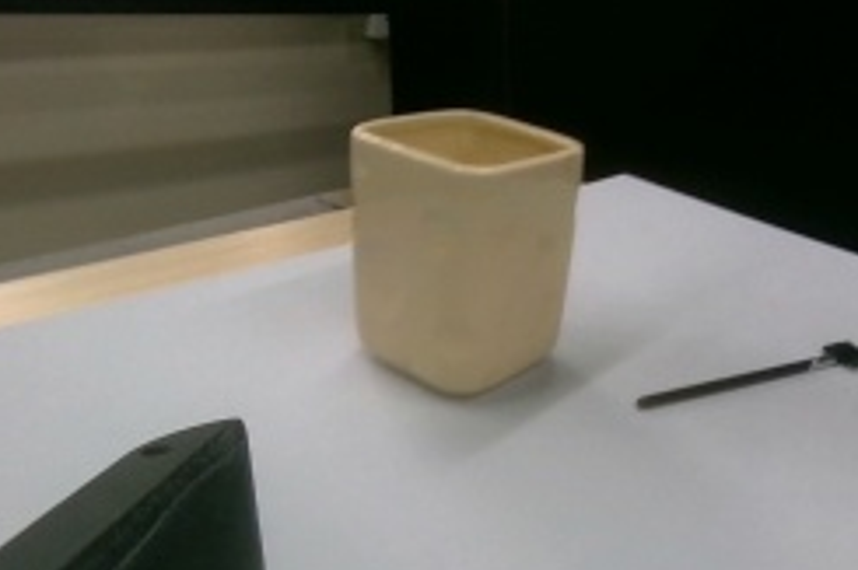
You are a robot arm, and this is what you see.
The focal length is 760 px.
The cream square cup @ column 467, row 176 lies at roughly 292 mm from the camera.
The cream square cup @ column 467, row 176 measures 96 mm across.
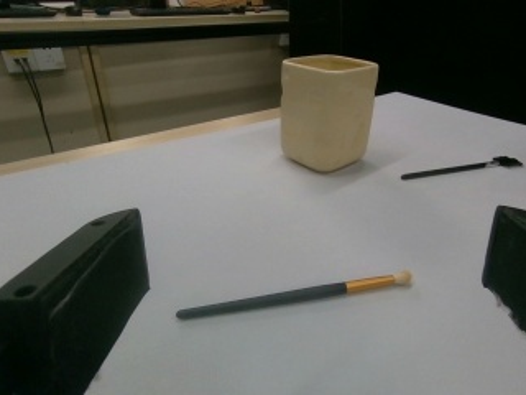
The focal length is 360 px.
The cup @ column 329, row 81 lies at roughly 337 mm from the camera.
The cup @ column 329, row 81 measures 98 mm across.
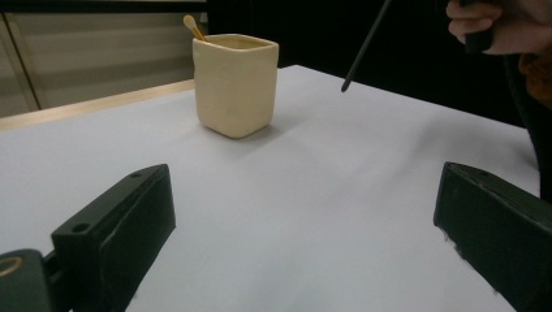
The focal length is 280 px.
The cream square cup @ column 236, row 57 lies at roughly 296 mm from the camera.
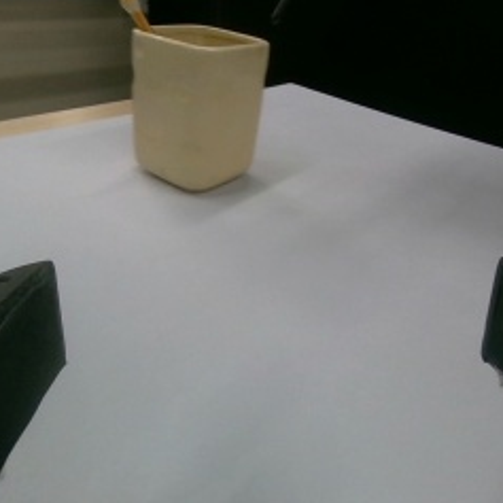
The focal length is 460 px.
The cup @ column 200, row 62 lies at roughly 305 mm from the camera.
